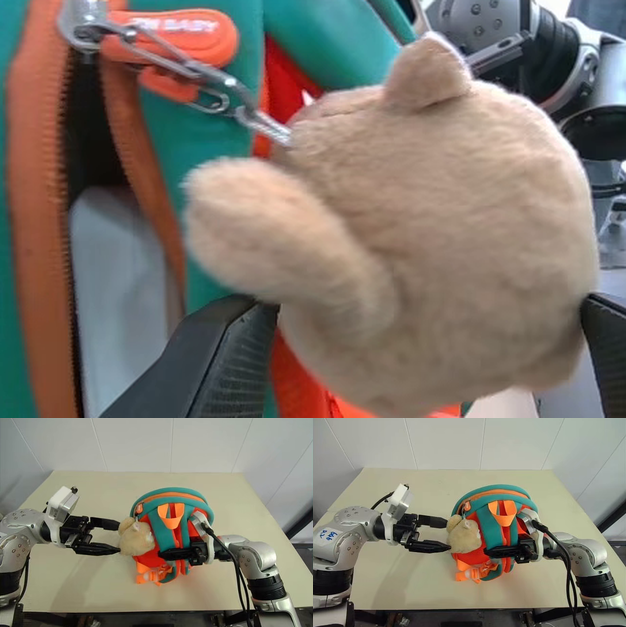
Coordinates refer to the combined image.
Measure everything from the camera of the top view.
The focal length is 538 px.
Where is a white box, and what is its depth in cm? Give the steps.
Location: (122, 305)
Opposite edges: (77, 310), (175, 303)
Span in the image = √((175 - 77)² + (310 - 303)²) = 98 px
Actual span ≈ 2.0 cm
Depth = focal length × actual span / span in the image = 538 × 2.0 / 98 = 11.0 cm
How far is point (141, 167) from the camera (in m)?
0.105
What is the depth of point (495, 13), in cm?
30.1
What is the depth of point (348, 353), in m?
0.100
